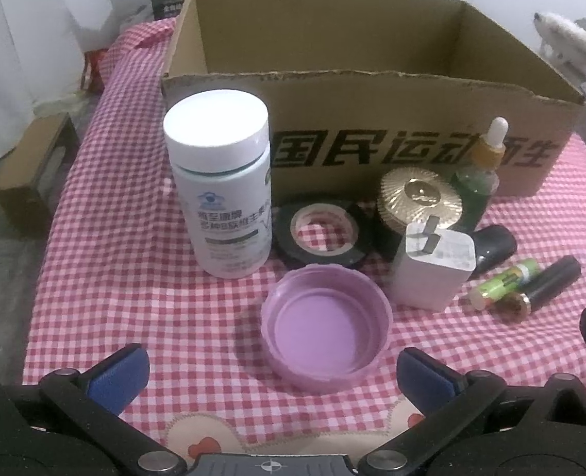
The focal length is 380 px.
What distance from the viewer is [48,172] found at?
0.79 meters

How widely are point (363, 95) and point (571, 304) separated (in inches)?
8.33

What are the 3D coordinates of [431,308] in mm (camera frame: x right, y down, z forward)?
(84, 42, 223)

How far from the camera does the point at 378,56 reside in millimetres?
394

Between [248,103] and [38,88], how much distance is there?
1441mm

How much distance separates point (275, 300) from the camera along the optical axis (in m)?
0.21

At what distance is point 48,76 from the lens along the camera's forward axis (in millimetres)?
1138

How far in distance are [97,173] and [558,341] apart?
37.2 cm

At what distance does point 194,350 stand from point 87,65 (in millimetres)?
1367

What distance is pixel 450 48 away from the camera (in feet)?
1.27

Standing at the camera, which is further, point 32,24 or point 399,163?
point 32,24

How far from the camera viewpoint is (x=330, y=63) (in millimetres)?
395

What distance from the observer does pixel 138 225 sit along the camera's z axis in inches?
10.16

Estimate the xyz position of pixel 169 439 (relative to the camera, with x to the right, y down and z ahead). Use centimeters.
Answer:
(-6.2, 10.1, 17.1)

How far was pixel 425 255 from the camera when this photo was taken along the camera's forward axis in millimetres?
197

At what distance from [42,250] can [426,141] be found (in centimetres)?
88.3

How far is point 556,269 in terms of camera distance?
23.3 centimetres

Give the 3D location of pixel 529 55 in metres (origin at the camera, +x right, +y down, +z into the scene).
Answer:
(0.211, -0.165, 0.272)

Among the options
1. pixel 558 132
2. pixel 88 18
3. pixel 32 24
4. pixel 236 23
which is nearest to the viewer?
pixel 558 132

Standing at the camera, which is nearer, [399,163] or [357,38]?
[399,163]

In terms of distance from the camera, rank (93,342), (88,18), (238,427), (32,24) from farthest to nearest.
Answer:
1. (88,18)
2. (32,24)
3. (93,342)
4. (238,427)

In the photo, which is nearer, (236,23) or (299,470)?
(299,470)

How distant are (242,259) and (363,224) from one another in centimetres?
8.3
